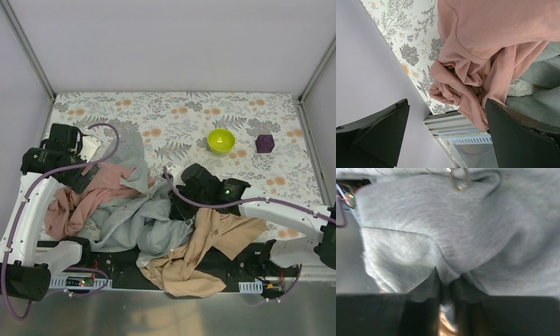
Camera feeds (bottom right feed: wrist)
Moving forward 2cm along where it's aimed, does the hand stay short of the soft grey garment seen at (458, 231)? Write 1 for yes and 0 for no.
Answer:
0
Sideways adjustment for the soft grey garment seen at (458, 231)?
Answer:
Estimate: 1.0cm right.
